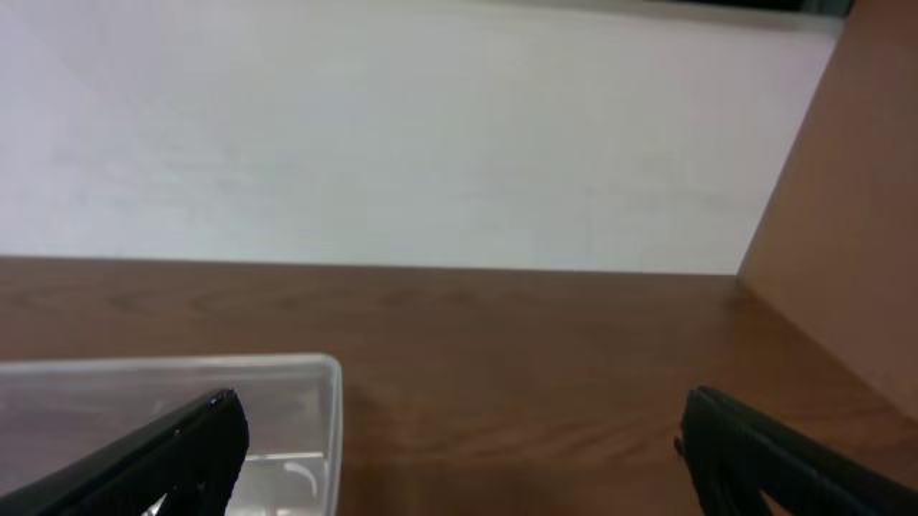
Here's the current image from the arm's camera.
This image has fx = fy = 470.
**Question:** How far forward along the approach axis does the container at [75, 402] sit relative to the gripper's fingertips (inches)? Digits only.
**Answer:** 7.3

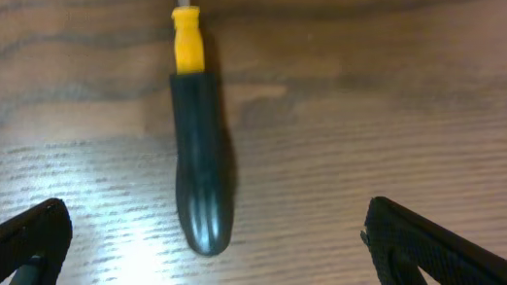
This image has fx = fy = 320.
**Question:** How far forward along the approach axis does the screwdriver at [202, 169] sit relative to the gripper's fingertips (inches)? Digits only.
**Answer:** 1.2

